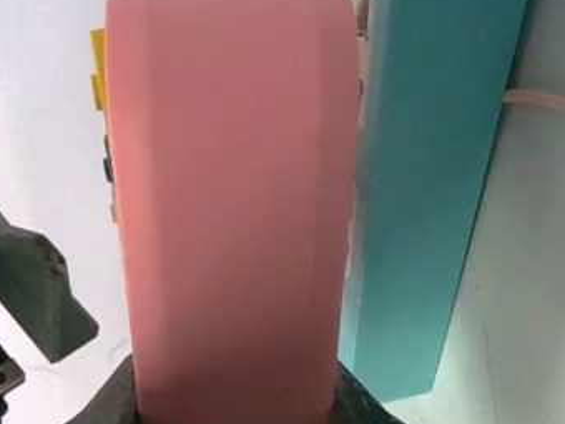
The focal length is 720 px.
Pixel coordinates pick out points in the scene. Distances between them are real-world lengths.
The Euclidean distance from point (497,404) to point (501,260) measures 42 mm.
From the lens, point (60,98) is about 873 mm away.
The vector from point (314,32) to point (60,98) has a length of 840 mm.
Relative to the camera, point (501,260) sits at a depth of 186 mm.
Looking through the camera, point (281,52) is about 87 mm away.
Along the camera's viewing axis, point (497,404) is 197 mm out.
